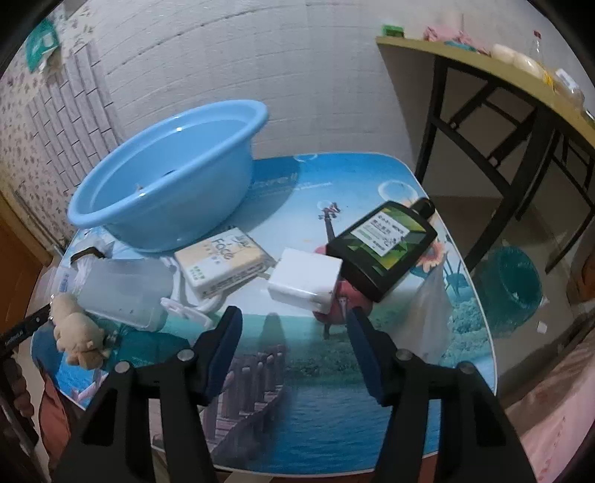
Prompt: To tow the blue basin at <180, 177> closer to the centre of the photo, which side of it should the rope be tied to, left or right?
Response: right

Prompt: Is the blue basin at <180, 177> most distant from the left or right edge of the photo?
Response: right

